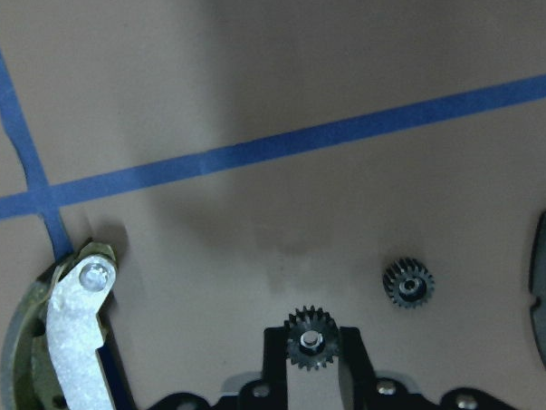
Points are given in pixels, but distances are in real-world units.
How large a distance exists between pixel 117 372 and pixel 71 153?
0.108 m

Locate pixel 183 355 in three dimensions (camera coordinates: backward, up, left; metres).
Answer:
(-0.207, -0.074, 0.044)

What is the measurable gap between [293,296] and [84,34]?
0.144 meters

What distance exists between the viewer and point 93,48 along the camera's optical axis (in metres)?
0.168

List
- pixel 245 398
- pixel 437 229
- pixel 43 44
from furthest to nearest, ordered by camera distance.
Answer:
pixel 437 229 > pixel 43 44 > pixel 245 398

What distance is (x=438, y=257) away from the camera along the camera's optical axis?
7.83 inches

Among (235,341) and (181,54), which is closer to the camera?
(181,54)

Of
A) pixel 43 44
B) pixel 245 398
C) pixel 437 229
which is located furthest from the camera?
pixel 437 229

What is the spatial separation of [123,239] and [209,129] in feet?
0.209

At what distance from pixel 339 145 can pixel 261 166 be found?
0.035m

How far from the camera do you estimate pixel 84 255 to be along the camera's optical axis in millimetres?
175

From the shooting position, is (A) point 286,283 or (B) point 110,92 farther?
(A) point 286,283

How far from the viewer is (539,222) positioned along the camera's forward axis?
0.195 meters

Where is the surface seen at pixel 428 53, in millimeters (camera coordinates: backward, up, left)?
(-174, 63, -65)

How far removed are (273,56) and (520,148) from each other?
0.383 feet

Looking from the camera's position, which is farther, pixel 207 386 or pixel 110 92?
pixel 207 386

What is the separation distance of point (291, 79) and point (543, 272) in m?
0.150

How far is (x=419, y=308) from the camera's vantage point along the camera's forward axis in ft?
0.675

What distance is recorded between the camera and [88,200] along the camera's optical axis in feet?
0.607

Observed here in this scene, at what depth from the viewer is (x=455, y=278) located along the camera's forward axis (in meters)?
0.202

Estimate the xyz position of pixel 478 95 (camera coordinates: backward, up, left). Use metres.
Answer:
(-0.179, 0.047, -0.088)

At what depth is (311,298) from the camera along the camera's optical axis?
0.202 m

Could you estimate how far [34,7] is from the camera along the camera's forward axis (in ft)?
0.536
